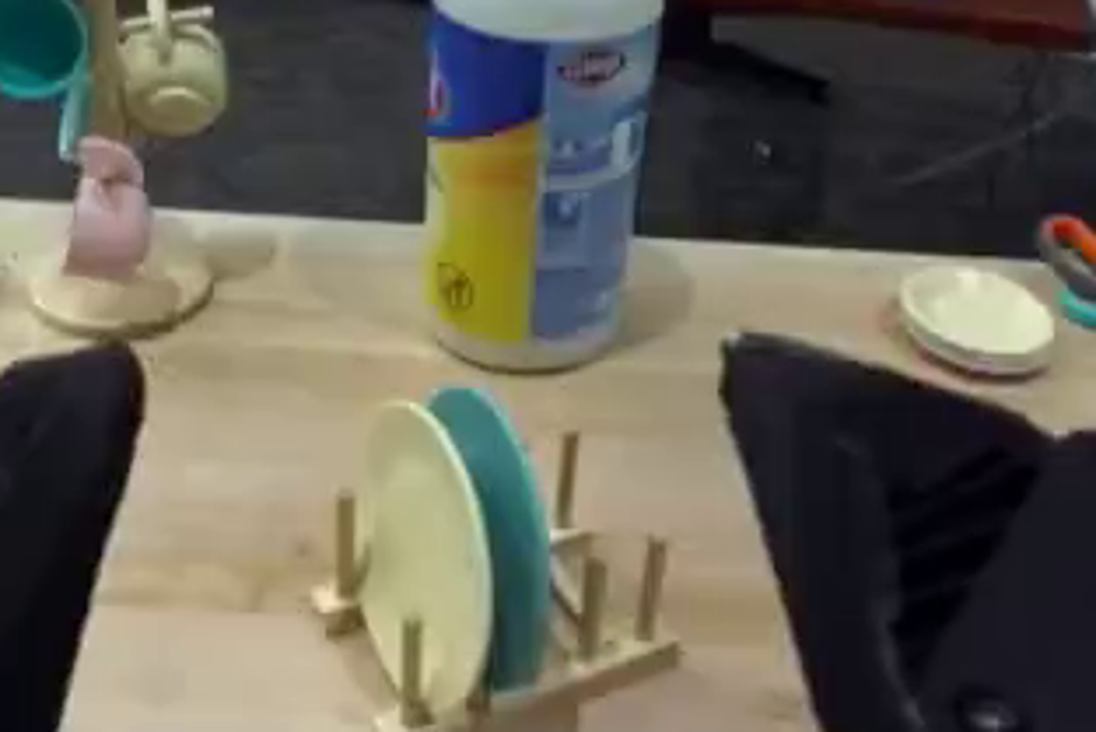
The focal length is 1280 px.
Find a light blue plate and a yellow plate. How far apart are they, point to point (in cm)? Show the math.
Light blue plate: pixel (460, 408), depth ≈ 46.9 cm
Yellow plate: pixel (428, 583), depth ≈ 47.0 cm
Difference across the image ≈ 6.5 cm
Depth difference = 47.0 - 46.9 = 0.1 cm
Total distance = √(difference across the image² + depth difference²) = √(6.5² + 0.1²) = 6.5 cm
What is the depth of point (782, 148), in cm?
274.9
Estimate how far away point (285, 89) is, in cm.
292.1
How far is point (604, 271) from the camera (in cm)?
64.6
